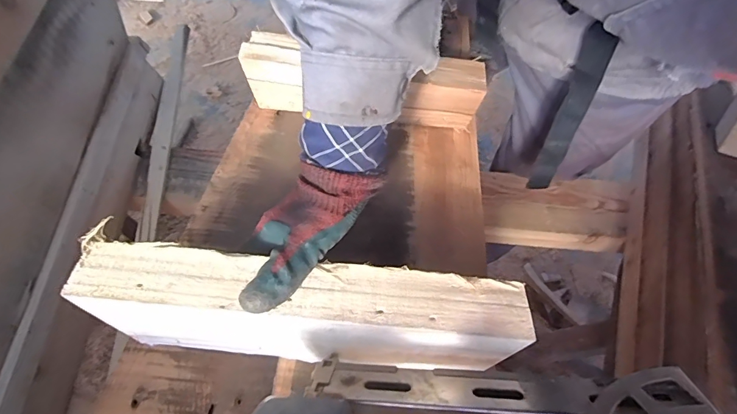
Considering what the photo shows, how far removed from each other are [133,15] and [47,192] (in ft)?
5.62

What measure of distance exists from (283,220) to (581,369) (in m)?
0.93

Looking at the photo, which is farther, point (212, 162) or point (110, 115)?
point (212, 162)

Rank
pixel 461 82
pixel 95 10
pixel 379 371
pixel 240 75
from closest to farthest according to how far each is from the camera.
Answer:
pixel 379 371
pixel 461 82
pixel 95 10
pixel 240 75

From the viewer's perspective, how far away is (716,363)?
39.5cm

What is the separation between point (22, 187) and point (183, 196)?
24.7 centimetres

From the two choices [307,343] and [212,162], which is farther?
[212,162]

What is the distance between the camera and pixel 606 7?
281 millimetres

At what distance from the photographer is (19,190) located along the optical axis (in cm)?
51.8

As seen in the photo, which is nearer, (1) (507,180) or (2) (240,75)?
(1) (507,180)

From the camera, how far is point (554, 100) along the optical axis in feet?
1.94

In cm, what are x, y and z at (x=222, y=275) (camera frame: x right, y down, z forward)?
(-11.1, 5.2, 31.5)

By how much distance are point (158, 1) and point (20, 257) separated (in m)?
1.88

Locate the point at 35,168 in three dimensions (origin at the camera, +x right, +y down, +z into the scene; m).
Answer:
(-0.438, -0.050, 0.543)

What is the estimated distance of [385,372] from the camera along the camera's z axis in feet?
1.02

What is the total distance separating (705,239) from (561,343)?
1.418ft

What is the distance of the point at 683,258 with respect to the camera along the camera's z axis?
505 millimetres

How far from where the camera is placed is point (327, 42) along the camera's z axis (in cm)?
29.4

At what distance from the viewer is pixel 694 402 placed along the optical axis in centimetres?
26.2

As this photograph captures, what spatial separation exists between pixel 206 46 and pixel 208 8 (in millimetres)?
304

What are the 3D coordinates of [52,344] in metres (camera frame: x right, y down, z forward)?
(-0.410, 0.178, 0.534)

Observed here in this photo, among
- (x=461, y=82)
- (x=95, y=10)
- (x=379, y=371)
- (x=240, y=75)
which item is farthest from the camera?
(x=240, y=75)

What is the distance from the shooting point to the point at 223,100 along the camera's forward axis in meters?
1.62
